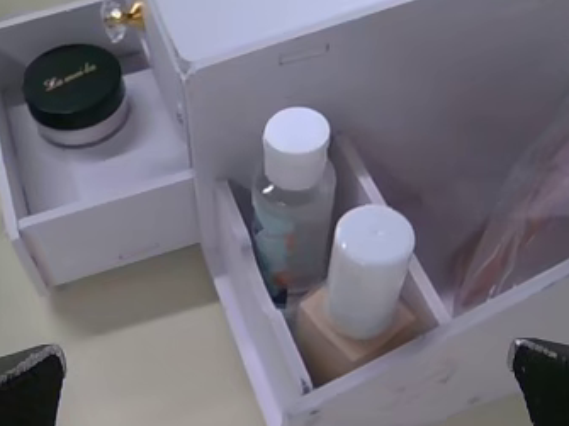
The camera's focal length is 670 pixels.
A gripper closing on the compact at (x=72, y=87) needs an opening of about 2 inches.
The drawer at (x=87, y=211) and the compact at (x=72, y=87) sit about 4 inches from each other.
